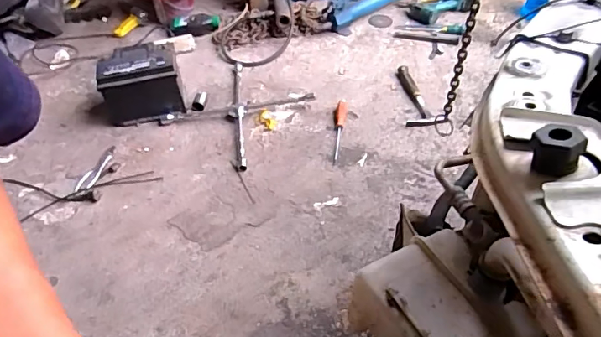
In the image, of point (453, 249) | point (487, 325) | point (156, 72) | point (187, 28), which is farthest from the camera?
point (187, 28)

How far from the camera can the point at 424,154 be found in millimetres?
1517

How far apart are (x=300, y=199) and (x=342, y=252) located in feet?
0.72

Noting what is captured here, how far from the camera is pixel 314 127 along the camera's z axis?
1634mm

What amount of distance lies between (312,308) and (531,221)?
1.00 metres

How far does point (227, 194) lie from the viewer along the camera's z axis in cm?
142.7

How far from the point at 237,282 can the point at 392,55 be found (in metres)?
1.15

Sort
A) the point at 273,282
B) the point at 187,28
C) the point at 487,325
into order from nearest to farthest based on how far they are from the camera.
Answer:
the point at 487,325 < the point at 273,282 < the point at 187,28

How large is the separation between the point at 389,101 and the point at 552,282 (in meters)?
1.58

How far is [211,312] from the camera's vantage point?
1.17 metres

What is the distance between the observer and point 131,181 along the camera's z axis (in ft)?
4.87

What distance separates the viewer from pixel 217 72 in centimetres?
190.5

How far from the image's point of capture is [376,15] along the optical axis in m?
2.11

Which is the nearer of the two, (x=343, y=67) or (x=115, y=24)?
(x=343, y=67)

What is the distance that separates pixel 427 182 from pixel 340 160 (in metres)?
0.28

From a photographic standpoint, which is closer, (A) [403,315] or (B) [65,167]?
(A) [403,315]

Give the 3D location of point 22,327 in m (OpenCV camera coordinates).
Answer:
(-0.148, 0.084, 0.252)

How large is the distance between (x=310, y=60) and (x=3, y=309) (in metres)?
1.76

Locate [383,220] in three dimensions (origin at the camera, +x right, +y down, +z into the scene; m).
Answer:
(0.229, 0.143, 1.330)

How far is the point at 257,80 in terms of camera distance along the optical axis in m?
1.87

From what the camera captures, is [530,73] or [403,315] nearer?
[530,73]

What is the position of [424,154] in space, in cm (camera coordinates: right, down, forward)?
(38.9, -4.3, 151.7)

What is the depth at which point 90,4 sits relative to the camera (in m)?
2.26
